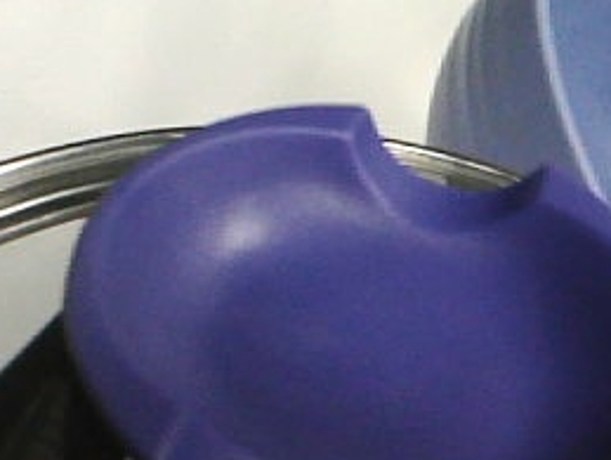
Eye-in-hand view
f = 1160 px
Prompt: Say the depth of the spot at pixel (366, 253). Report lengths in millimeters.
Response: 129 millimeters

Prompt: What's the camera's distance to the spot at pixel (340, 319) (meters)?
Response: 0.12 meters

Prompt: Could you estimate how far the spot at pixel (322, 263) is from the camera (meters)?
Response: 0.13 meters

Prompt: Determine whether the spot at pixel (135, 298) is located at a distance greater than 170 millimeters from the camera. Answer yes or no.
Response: no

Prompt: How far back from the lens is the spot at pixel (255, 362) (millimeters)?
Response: 118 millimeters

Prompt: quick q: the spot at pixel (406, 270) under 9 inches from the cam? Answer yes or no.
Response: yes

